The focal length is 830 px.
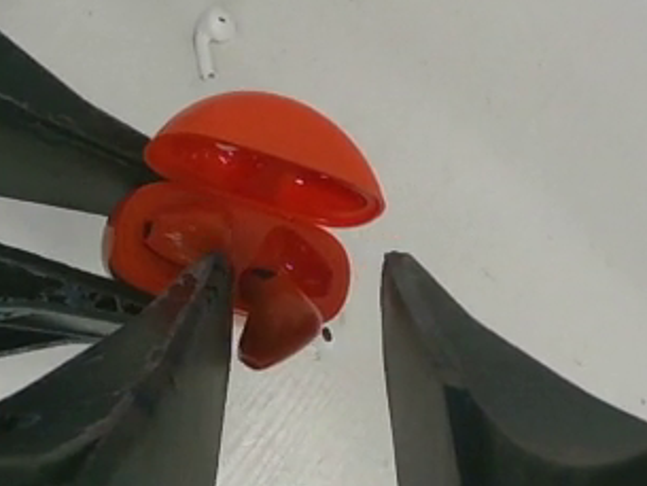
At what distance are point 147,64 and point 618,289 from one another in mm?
247

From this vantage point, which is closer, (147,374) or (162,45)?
(147,374)

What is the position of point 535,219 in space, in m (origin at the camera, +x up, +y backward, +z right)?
(0.012, -0.398, 0.102)

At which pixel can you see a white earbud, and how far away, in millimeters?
(211, 37), 370 millimeters

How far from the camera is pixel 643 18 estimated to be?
42.6 cm

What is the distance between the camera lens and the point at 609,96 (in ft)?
1.36

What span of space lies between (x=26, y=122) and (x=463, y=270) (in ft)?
0.89

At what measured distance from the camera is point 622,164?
0.41 m

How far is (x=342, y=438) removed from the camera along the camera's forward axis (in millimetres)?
366

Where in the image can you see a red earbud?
[283,319]

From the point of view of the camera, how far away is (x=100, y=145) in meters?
0.15

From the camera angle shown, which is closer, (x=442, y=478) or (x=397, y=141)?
(x=442, y=478)

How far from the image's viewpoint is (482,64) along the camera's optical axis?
0.40 m

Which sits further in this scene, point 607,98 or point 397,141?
point 607,98

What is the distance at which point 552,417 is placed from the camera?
0.08 metres

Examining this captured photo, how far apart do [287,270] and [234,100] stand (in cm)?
3.5

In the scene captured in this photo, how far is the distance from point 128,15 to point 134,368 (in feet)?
1.00

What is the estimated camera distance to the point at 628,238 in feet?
1.34

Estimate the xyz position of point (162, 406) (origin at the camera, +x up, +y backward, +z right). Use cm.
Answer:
(-1.6, -8.5, -1.6)
